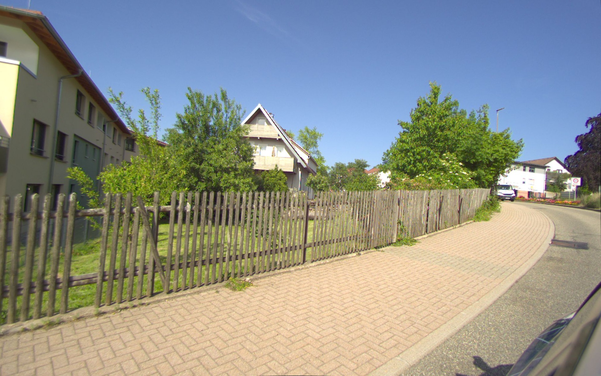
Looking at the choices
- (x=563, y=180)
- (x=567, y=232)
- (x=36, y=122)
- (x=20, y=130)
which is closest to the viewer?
(x=567, y=232)

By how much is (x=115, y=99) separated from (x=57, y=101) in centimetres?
1481

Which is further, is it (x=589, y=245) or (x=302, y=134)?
(x=302, y=134)

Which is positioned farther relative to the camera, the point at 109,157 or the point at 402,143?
the point at 109,157

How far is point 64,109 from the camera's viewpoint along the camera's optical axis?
17947 millimetres

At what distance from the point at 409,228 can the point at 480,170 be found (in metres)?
8.92

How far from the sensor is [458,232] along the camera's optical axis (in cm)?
935

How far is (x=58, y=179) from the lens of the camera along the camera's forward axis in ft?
58.4

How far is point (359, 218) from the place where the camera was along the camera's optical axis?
6210 millimetres

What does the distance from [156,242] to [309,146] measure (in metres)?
66.3

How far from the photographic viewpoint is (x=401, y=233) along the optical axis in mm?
7405

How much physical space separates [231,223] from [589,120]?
77.6 metres

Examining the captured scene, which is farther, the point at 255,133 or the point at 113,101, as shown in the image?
the point at 255,133

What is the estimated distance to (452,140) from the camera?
15816mm

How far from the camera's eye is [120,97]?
224 inches

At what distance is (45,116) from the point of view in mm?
15440

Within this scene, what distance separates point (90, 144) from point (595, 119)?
7959 centimetres

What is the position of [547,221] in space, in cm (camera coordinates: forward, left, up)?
(1284, -1035, -149)

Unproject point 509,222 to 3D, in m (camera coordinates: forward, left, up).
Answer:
(11.90, -8.15, -1.41)

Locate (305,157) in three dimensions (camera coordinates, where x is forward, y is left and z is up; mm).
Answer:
(40487, -1128, 3340)

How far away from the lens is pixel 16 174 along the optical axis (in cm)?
1295

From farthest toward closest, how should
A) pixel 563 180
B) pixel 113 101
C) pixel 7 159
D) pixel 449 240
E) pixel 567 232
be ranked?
pixel 563 180 → pixel 7 159 → pixel 567 232 → pixel 449 240 → pixel 113 101

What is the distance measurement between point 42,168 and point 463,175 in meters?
20.5
